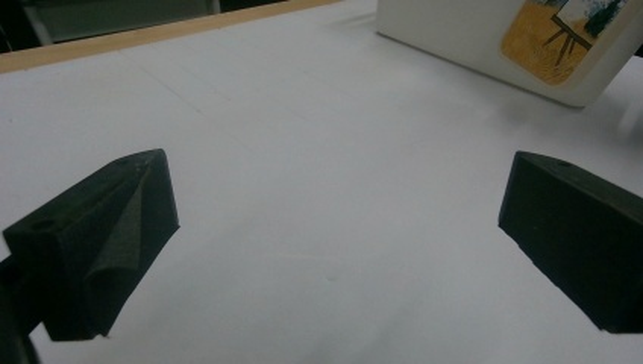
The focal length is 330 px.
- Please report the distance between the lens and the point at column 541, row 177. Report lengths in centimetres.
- 7.8cm
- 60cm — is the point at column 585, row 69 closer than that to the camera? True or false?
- true
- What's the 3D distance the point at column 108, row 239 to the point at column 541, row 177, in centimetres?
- 9.6cm
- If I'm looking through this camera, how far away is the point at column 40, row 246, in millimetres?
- 52mm
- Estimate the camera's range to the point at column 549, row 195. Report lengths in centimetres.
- 7.7cm
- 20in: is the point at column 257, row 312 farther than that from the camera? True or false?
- false
